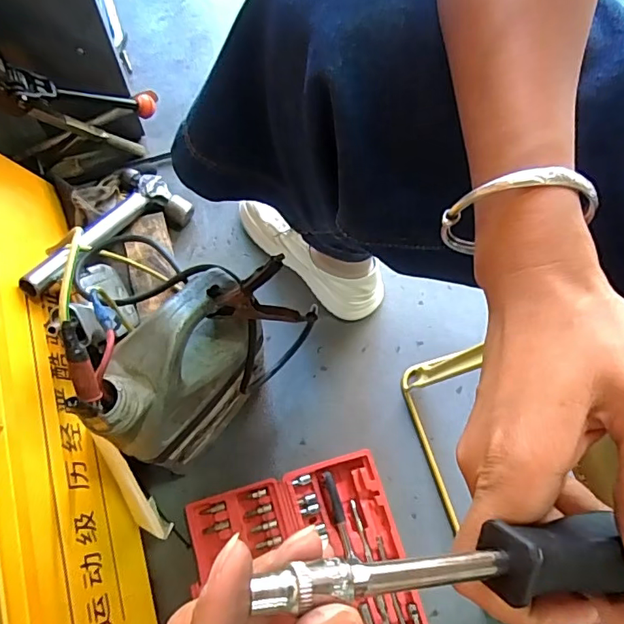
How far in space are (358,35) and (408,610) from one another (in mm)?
636

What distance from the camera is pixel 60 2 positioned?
2.199 feet

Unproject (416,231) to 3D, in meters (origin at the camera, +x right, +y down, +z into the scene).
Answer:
(0.074, -0.057, 0.366)

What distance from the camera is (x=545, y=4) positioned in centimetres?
22.5

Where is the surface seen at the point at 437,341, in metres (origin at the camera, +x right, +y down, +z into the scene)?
(0.189, 0.046, 0.771)

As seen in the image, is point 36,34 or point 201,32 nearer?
point 36,34

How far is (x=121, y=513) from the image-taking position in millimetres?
632

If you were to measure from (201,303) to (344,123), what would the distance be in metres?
0.234

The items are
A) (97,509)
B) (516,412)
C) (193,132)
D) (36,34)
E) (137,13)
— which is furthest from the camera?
(137,13)

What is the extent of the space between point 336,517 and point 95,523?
0.300m

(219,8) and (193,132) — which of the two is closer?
(193,132)

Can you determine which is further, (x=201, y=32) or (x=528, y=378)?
(x=201, y=32)

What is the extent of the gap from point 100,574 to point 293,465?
0.886 ft

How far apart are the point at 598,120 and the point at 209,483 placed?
58.9 centimetres

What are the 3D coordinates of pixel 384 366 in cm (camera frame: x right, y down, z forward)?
(10.8, 8.3, 75.9)

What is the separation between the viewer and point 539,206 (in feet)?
0.666

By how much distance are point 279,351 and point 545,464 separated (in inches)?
21.09

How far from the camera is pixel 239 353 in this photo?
1.771 feet

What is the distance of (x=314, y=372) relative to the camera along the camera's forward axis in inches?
29.32

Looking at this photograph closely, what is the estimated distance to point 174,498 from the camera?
2.203 feet

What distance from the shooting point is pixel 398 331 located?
2.552ft

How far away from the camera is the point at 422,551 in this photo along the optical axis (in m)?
0.670

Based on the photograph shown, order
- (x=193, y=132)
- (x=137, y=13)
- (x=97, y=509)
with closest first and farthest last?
(x=193, y=132) → (x=97, y=509) → (x=137, y=13)
